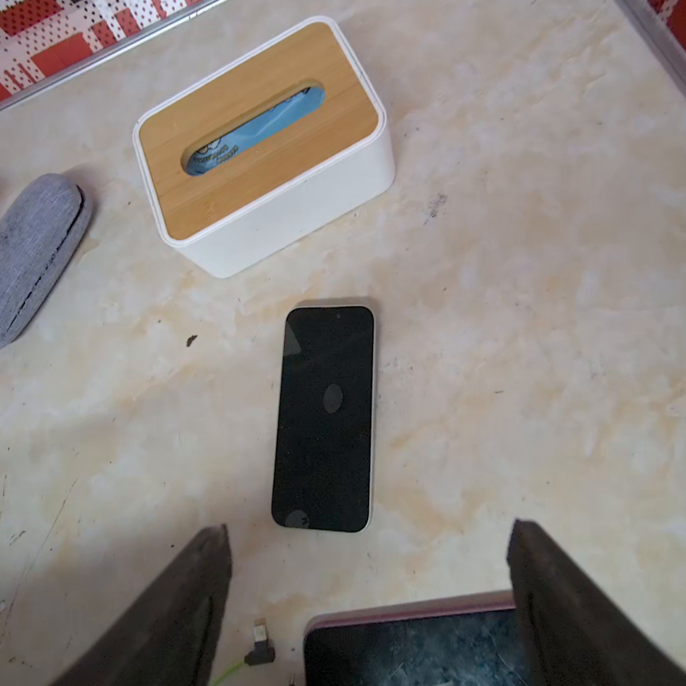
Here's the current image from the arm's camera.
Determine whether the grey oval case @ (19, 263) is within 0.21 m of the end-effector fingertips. no
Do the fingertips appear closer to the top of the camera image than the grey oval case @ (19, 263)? No.
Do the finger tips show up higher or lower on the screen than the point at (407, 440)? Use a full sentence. The finger tips are lower in the picture.
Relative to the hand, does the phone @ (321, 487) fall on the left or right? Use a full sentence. The phone @ (321, 487) is positioned to the gripper's left.
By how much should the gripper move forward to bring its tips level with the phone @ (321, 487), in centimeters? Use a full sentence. The approach depth from the fingertips to the phone @ (321, 487) is about 14.4 cm.
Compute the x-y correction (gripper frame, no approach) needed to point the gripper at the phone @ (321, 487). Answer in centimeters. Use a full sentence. Aligning the claw with the phone @ (321, 487) in the gripper frame takes 3.2 cm to the left and 13.0 cm down.
